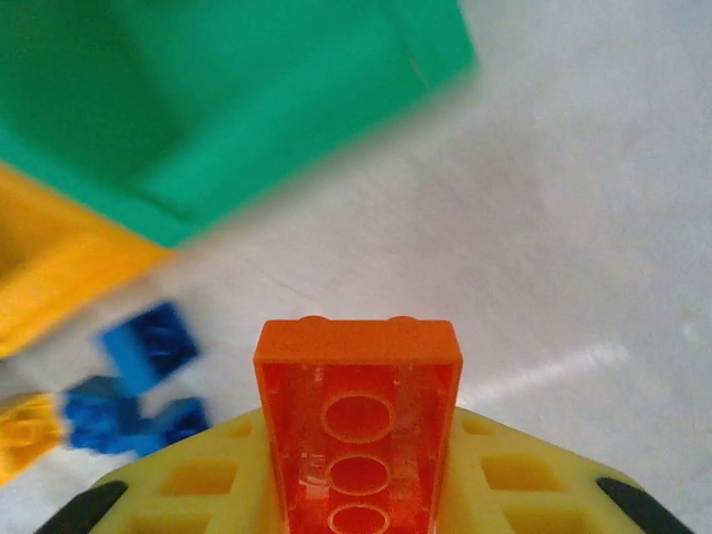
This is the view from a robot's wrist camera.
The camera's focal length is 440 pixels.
Of pixel (85, 295) and pixel (702, 198), nearest the camera position is pixel (702, 198).
Of pixel (338, 395) and pixel (454, 194), nearest the camera position is pixel (338, 395).
Of pixel (272, 43) and pixel (224, 427), nearest the camera position is pixel (224, 427).
The z-distance from the camera to pixel (684, 404) is 15.2 cm.
The distance of pixel (338, 395) from pixel (454, 194) is about 10.8 cm.
